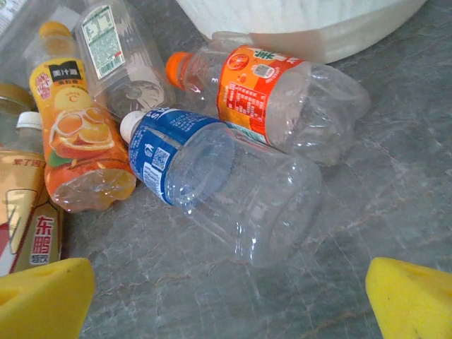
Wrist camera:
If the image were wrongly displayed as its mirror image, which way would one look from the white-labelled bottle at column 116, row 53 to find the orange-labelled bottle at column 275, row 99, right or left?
Left.
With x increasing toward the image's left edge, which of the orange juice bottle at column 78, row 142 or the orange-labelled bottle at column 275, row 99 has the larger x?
The orange juice bottle.
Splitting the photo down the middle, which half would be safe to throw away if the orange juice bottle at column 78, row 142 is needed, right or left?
Right.
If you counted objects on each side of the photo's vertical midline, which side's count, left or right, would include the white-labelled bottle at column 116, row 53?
Left.
